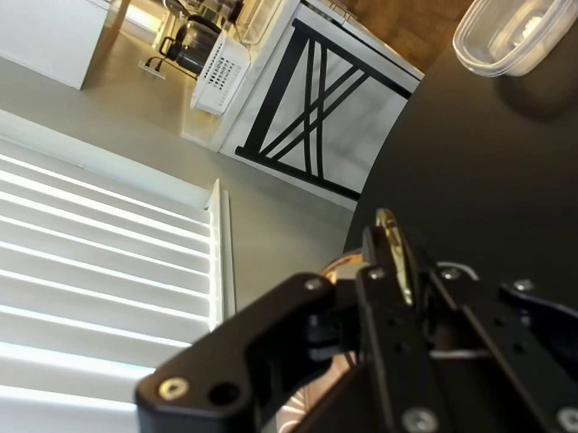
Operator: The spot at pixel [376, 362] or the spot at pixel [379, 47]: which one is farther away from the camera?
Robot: the spot at pixel [379, 47]
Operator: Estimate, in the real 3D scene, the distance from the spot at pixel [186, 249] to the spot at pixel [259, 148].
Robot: 412 millimetres
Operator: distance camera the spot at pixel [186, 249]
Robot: 1182 millimetres
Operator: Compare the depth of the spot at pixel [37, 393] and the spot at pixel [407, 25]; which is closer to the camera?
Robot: the spot at pixel [37, 393]
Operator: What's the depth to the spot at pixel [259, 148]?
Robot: 1399 millimetres
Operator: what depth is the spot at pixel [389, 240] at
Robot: 162 millimetres
